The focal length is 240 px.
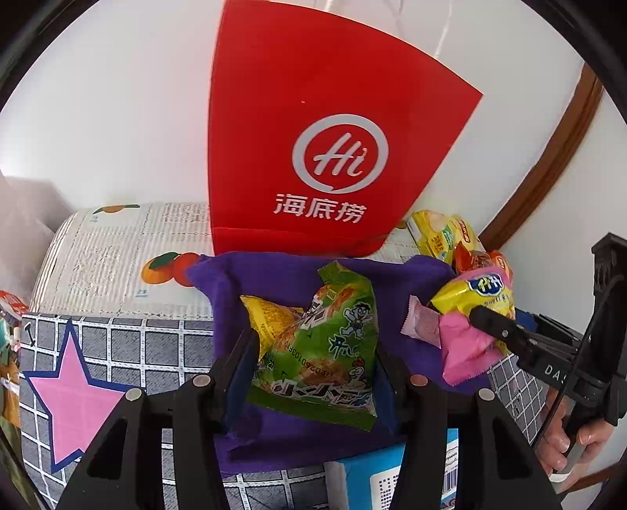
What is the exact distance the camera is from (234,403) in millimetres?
74

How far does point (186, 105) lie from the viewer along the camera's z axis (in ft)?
0.67

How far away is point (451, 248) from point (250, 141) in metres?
0.34

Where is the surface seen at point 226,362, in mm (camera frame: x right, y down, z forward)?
(-33, 35, 86)

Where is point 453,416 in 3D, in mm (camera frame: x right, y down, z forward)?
(50, 50, 61)

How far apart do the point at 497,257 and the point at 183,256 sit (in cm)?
51.3

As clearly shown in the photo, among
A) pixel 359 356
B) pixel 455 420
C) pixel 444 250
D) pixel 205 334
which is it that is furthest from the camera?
pixel 444 250

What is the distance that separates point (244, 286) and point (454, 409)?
22.0 centimetres

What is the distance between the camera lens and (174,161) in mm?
263

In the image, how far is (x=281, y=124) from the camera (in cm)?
15.5

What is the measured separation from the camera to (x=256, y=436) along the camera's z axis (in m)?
0.17

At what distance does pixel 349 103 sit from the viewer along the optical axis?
145 mm

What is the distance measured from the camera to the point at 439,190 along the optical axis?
406 millimetres

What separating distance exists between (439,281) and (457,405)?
11.51 inches

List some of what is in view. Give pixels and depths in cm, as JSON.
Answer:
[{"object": "green snack packet", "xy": [325, 345], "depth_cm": 9.8}, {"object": "small pink sachet", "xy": [421, 321], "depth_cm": 27.3}, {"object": "purple fabric bin", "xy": [274, 274], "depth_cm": 25.7}]

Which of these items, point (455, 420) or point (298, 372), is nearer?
point (455, 420)

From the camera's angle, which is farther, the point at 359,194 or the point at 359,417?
the point at 359,194

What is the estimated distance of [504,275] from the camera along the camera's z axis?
6.51 inches
